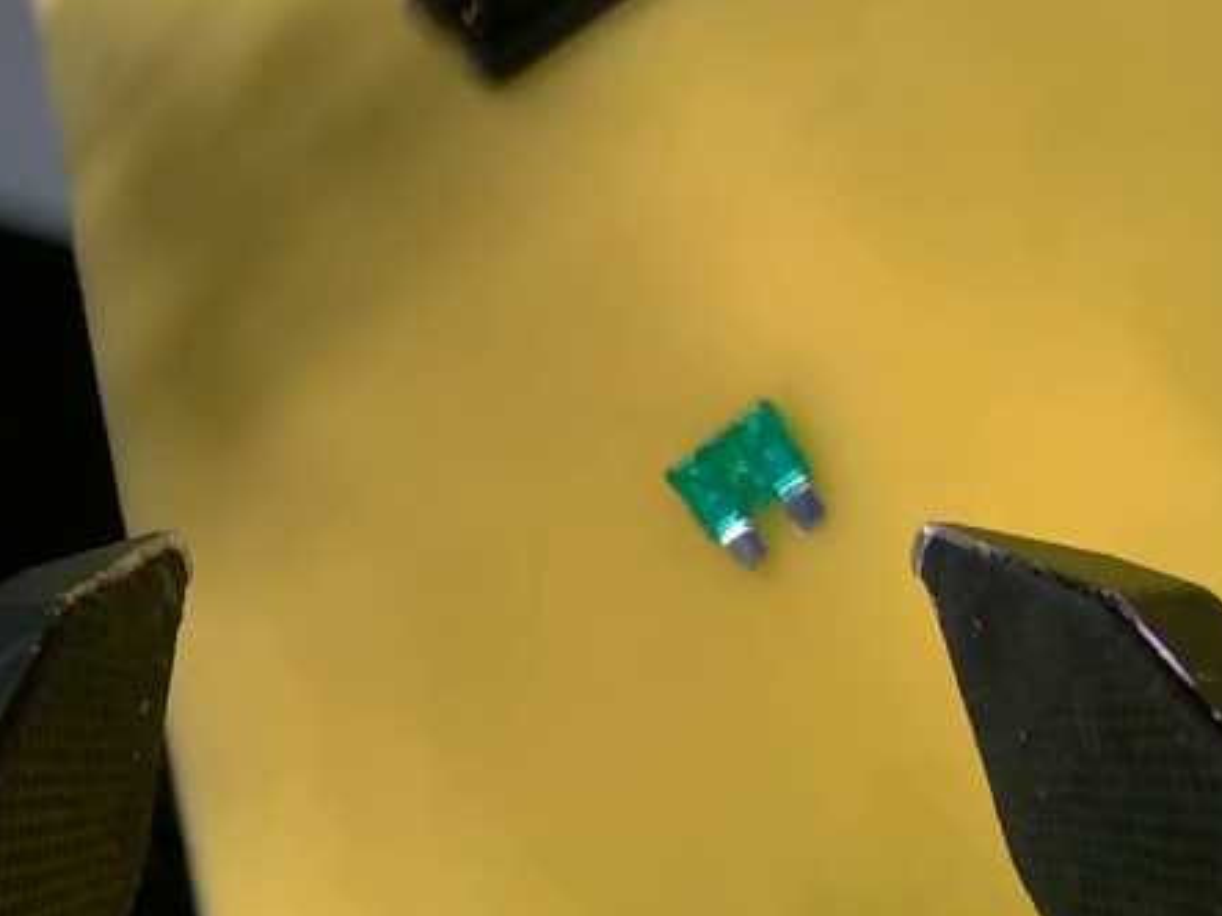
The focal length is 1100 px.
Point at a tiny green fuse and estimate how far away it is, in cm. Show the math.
Location: (751, 467)
Opposite edges: (701, 526), (802, 454)
Size in the image = sqrt((802 - 701)^2 + (526 - 454)^2) = 124 px
Real size: about 1.7 cm
Distance from the camera = focal length * real size / size in the image = 1100 * 1.7 / 124 = 15.1 cm
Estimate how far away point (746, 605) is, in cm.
15.1
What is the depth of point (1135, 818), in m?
0.071
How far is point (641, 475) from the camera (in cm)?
16.6
